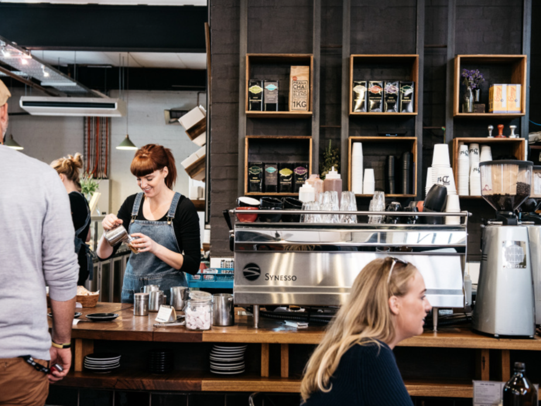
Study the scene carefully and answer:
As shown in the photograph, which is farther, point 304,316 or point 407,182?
point 407,182

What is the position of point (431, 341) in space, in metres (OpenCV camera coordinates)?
(0.62, 0.54, 1.98)

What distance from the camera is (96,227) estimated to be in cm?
650

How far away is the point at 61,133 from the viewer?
994 cm

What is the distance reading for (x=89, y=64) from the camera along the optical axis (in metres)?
8.76

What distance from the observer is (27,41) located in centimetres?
601

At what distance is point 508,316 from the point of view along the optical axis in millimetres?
1959

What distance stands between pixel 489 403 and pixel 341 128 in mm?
2675

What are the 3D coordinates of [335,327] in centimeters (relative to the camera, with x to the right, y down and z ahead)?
(17, 33, 134)

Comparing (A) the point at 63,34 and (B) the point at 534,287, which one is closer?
(B) the point at 534,287

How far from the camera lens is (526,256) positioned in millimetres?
1944

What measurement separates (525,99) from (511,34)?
0.64 m

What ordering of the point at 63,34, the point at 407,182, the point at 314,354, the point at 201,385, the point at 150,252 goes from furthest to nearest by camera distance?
the point at 63,34 > the point at 407,182 > the point at 150,252 > the point at 201,385 > the point at 314,354

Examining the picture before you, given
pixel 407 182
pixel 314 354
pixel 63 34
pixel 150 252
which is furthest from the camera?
pixel 63 34

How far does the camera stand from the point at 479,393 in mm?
1850

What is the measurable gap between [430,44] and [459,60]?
37 cm

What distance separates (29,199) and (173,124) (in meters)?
8.59

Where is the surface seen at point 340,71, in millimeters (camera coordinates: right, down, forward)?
(592, -1115, 4331)

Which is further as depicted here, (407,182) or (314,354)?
(407,182)

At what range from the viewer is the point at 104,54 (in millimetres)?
7977

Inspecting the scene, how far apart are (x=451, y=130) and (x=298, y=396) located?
9.25 ft

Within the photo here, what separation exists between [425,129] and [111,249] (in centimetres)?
282

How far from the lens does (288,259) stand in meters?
2.06
